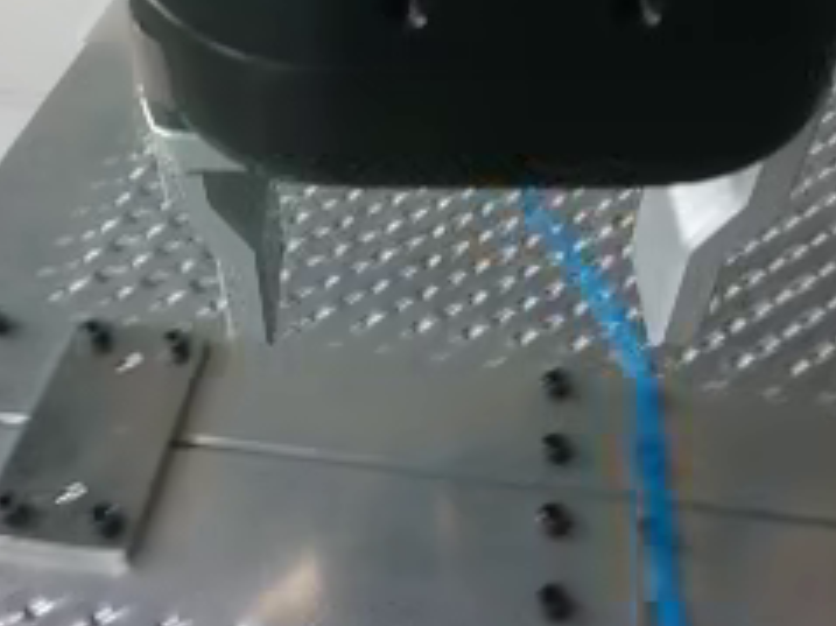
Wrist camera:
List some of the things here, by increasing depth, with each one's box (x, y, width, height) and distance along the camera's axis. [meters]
1. black screw: [535, 584, 42, 39]; 0.316 m
2. black screw: [91, 504, 35, 35]; 0.327 m
3. black screw: [535, 504, 39, 35]; 0.336 m

